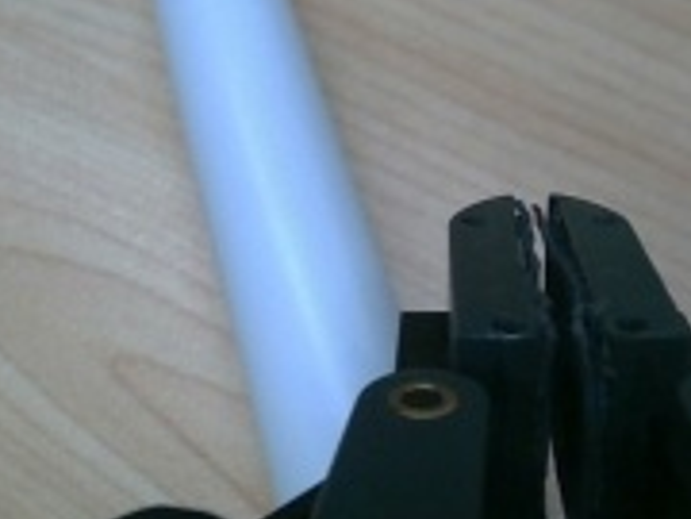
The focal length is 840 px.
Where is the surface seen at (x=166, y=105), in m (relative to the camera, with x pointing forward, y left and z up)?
(0.164, 0.033, 0.029)

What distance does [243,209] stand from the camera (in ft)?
0.452

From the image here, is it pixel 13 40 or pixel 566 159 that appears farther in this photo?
pixel 13 40

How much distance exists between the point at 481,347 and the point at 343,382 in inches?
1.83

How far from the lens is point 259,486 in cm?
13.4

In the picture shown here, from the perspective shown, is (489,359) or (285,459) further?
(285,459)

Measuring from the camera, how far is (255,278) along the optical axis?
13.4 cm

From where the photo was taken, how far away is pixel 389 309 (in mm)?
133

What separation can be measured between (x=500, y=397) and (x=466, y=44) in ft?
0.337

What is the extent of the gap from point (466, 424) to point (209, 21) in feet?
0.345

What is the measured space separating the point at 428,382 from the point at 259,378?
6.3 centimetres

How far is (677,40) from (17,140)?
0.422 ft

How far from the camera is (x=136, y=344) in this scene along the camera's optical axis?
146mm

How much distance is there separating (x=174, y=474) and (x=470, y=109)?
82 mm

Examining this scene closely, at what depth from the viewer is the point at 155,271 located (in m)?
0.151

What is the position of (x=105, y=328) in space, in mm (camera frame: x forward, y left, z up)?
(148, 39, -11)

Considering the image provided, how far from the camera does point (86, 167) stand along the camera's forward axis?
160 mm

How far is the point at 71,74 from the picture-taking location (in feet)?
0.555

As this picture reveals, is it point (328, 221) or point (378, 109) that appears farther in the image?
point (378, 109)

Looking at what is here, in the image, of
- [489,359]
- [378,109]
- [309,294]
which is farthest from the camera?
[378,109]

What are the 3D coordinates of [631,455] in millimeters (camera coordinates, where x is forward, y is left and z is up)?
(74, -26, -18)

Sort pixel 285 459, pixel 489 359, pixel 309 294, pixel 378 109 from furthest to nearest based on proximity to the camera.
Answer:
1. pixel 378 109
2. pixel 309 294
3. pixel 285 459
4. pixel 489 359

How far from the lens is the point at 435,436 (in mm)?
65
